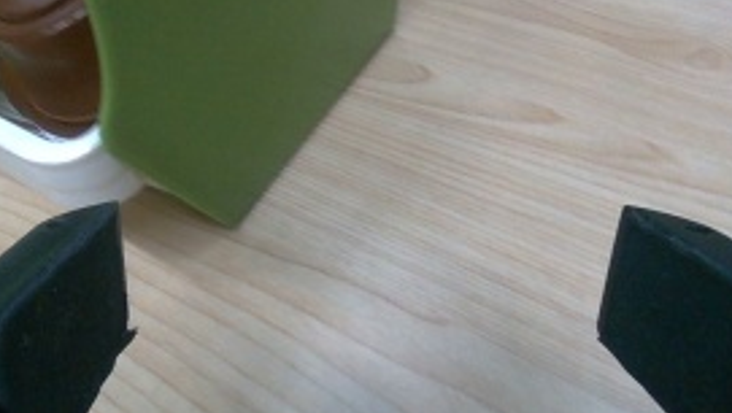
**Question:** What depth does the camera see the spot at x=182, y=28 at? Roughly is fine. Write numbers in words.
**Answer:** twelve centimetres

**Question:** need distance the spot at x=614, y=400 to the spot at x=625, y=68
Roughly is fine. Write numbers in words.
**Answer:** thirteen centimetres

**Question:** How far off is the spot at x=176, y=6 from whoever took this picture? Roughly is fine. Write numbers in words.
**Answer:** twelve centimetres

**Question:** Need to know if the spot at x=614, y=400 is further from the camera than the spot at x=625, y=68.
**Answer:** no

